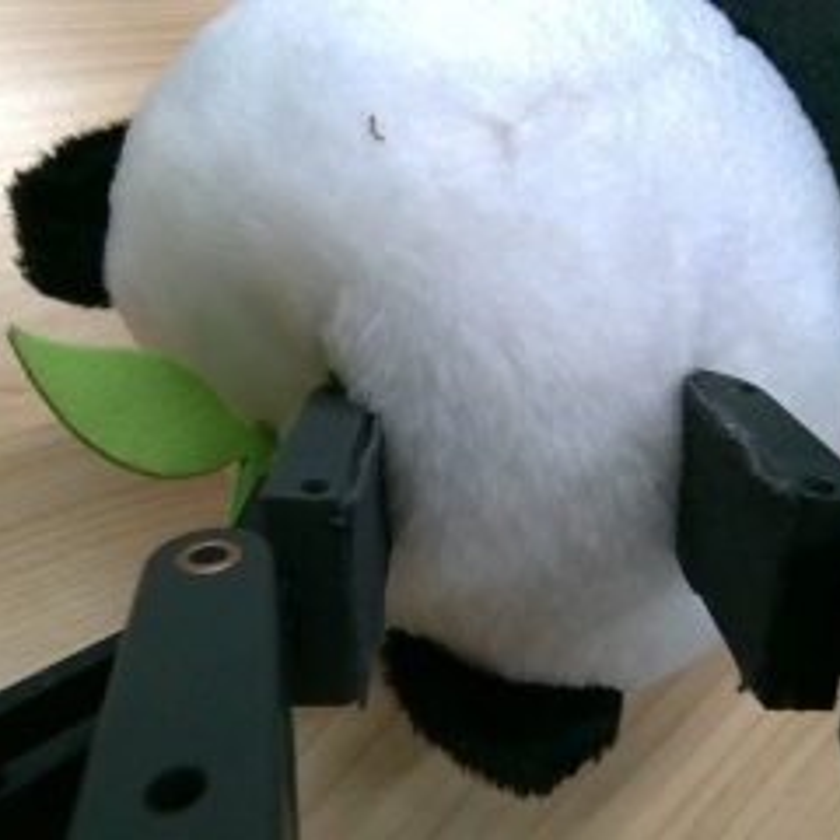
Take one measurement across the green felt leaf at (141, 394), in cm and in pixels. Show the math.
Actual size ≈ 1.6 cm
Opposite edges: (111, 455), (160, 358)
Apparent size = √((160 − 111)² + (455 − 358)²) = 109 px
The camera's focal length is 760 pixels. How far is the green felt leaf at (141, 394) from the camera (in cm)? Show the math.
Depth = focal length × actual size / apparent size = 760 × 1.6 / 109 = 11.2 cm
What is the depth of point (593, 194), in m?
0.09
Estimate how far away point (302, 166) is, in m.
0.09
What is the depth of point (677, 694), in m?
0.17
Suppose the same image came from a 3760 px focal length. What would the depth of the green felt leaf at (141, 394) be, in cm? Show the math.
Depth = focal length × actual size / apparent size = 3760 × 1.6 / 109 = 55.2 cm
